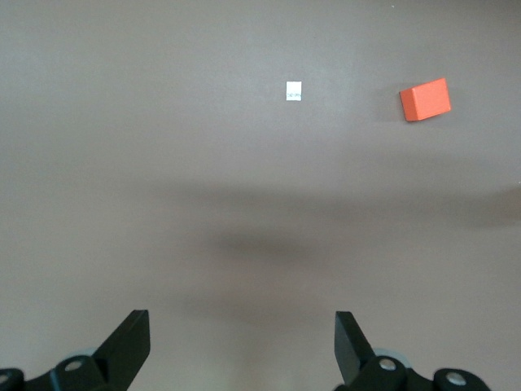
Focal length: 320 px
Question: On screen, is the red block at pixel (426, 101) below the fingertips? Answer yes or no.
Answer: No.

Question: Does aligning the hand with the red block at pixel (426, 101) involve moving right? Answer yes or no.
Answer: Yes.

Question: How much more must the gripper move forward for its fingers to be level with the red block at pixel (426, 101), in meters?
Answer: 0.317 m forward.

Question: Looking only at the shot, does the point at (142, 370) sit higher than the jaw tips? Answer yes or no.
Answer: No.

